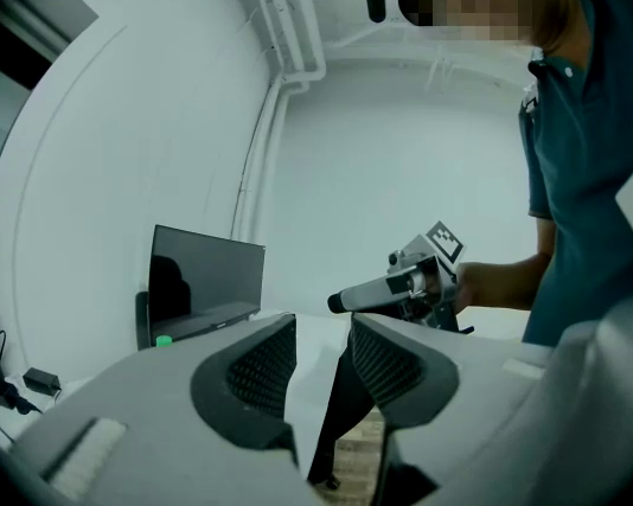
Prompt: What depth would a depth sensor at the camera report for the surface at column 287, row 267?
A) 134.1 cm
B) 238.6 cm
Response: A)

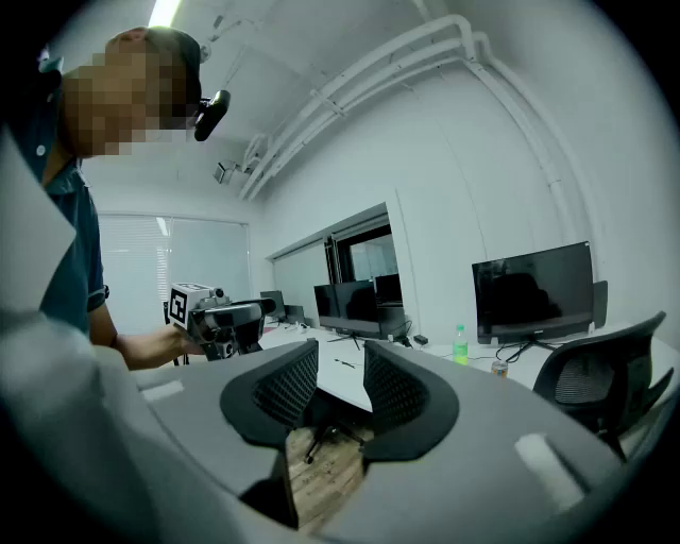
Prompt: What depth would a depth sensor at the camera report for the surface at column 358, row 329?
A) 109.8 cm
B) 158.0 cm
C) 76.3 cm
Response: A)

